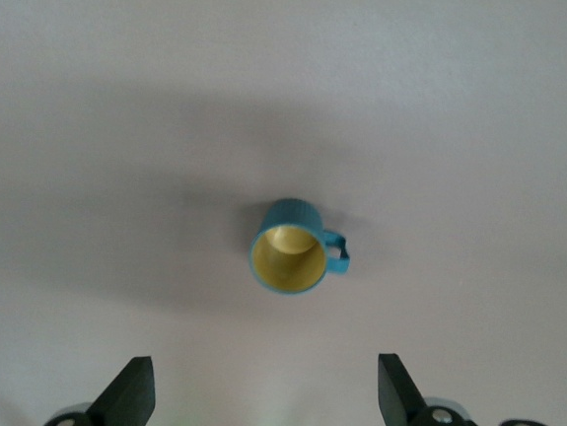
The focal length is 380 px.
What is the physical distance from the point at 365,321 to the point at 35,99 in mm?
496

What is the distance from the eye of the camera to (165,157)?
463 millimetres

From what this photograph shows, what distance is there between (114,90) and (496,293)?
0.53m

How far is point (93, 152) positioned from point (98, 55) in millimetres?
112

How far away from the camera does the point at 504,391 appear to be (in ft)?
1.74

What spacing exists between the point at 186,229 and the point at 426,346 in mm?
361

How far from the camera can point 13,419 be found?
0.64 metres

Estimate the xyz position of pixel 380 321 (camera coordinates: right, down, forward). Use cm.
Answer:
(13.1, 14.8, 51.1)

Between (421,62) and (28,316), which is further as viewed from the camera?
(28,316)

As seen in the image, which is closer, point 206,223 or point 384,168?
point 384,168

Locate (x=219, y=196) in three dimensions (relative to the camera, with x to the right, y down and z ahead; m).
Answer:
(-0.079, -0.020, 0.473)

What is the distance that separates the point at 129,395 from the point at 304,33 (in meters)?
0.38

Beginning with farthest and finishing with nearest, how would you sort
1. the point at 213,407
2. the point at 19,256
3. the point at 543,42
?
the point at 213,407, the point at 19,256, the point at 543,42

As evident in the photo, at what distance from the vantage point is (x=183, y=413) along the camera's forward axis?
0.60m

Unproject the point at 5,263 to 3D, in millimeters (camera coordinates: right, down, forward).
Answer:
(-388, 71, 534)

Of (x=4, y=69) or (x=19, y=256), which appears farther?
(x=19, y=256)

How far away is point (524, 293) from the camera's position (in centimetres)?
47.8

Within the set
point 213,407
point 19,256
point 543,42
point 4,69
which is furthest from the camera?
point 213,407

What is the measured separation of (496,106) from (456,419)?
1.313 ft

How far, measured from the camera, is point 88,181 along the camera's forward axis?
1.584 feet

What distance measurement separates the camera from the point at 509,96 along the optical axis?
0.41 meters

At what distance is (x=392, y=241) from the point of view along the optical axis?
47.2cm

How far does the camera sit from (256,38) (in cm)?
41.2
